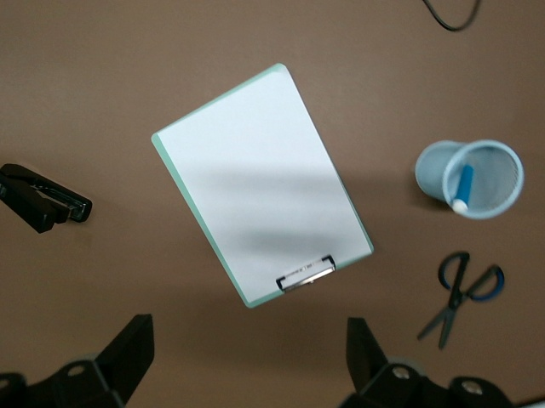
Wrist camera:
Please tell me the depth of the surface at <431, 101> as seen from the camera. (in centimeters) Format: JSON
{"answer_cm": 45.4}
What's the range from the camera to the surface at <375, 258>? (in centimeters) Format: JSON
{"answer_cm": 50.4}
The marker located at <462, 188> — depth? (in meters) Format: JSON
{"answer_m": 0.388}
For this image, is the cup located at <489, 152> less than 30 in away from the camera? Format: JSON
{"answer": true}
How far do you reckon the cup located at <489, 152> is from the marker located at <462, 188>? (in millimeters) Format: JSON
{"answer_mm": 60}
